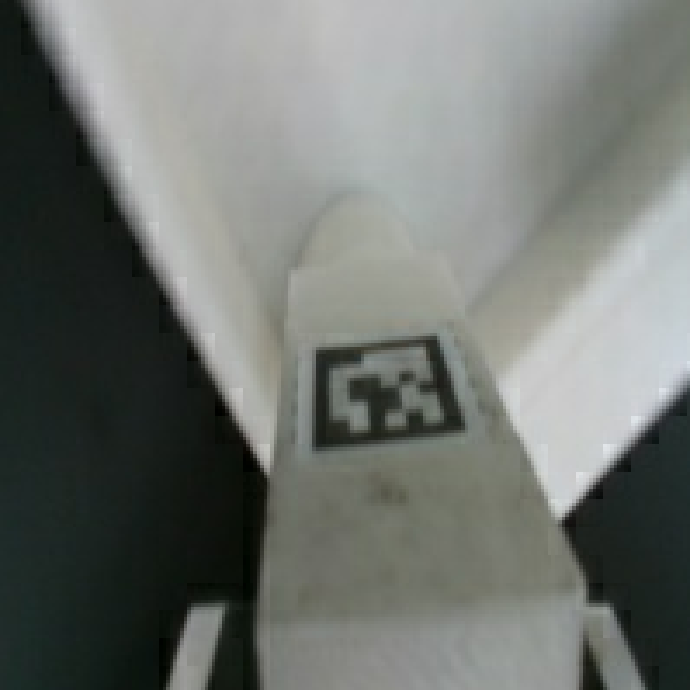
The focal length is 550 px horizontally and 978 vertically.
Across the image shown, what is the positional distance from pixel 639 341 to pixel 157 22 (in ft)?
0.380

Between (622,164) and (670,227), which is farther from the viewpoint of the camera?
(622,164)

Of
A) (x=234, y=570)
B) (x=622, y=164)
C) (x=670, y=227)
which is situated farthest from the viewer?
(x=234, y=570)

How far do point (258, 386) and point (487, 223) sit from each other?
0.064 metres

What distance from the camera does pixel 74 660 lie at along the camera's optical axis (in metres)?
0.162

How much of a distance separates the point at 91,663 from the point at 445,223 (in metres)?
0.124

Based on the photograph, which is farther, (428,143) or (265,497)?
(265,497)

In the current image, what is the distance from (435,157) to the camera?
0.136 metres

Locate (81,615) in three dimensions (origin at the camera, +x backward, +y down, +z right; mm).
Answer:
(-159, 44, -75)

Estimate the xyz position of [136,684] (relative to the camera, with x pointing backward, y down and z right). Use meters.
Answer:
(-0.166, 0.057, -0.062)

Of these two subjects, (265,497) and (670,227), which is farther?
(265,497)

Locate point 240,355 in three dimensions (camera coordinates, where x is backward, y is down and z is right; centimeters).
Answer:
(-11.7, 0.1, -2.2)

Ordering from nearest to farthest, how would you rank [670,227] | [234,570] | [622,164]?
[670,227], [622,164], [234,570]

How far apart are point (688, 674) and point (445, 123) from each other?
5.56 inches

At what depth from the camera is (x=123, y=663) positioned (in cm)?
16.4

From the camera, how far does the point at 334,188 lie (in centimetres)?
13.6

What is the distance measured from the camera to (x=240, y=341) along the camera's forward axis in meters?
0.118

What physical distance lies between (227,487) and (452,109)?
0.083 meters

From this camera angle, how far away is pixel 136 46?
4.73 inches

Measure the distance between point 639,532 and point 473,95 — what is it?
97mm

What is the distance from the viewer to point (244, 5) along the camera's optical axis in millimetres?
125

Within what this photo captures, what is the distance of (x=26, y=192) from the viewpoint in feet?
0.434

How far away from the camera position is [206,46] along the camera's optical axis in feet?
0.414
